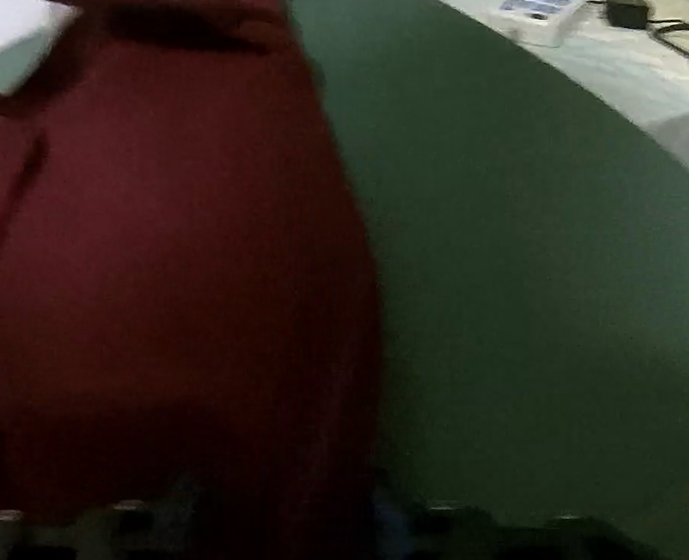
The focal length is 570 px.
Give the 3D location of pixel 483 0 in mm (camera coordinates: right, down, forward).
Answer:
(203, -404, 733)

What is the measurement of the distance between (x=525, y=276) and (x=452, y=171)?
7.6 centimetres

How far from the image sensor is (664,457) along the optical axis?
0.513 ft

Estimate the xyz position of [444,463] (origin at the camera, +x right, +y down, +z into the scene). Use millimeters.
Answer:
(32, 56, 169)

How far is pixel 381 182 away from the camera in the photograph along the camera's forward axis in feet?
0.90

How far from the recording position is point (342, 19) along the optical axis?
0.44 m

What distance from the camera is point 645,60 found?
572mm

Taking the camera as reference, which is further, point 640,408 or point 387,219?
point 387,219

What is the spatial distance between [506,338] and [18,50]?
25.74 inches

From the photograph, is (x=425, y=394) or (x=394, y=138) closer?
(x=425, y=394)

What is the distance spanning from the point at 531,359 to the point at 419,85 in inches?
8.21

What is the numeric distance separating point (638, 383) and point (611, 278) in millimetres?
49

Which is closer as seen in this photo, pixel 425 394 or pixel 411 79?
pixel 425 394

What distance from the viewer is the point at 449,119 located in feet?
1.00

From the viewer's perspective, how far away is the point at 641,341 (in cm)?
18.9

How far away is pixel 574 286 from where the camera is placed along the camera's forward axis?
0.696ft

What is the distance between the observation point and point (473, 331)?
20.4 cm

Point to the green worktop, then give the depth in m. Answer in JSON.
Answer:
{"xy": [519, 225], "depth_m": 0.239}

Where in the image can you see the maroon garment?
[138, 239]
